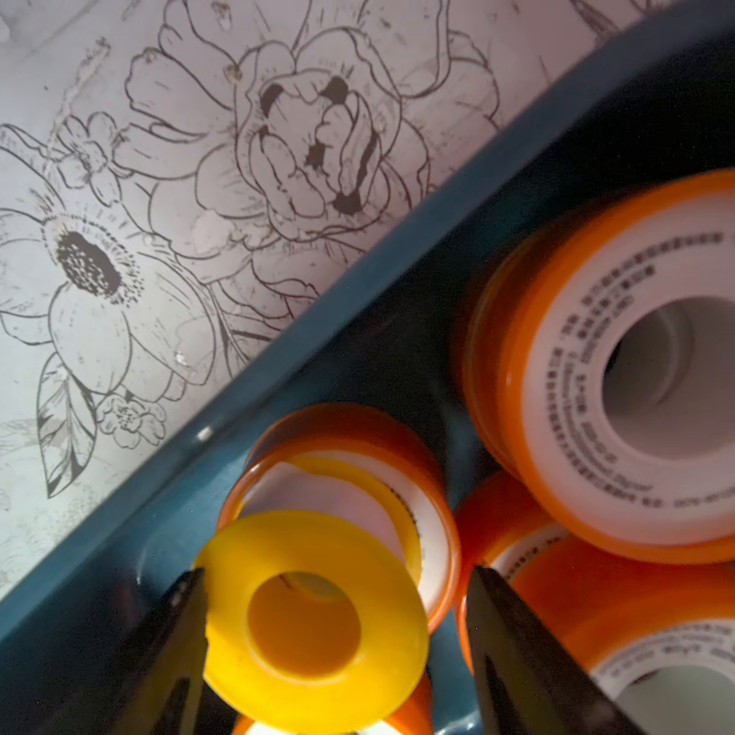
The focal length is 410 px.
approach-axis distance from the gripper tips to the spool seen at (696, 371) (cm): 1.9
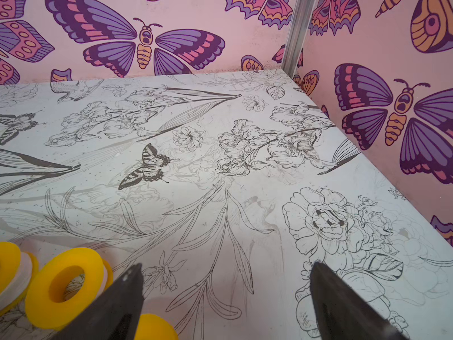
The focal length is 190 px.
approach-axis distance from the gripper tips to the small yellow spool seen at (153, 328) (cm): 1.8
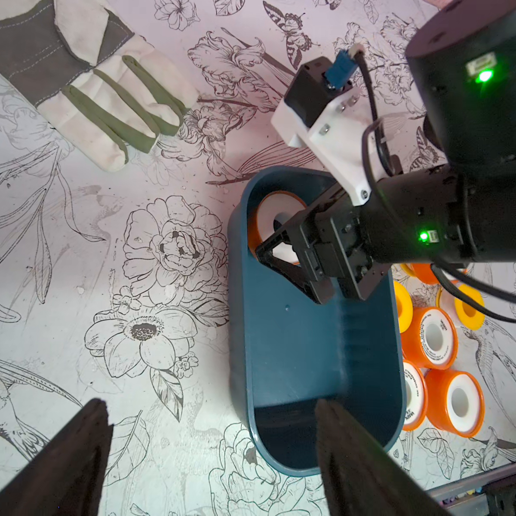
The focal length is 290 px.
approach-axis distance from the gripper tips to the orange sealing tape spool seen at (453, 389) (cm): 18.4
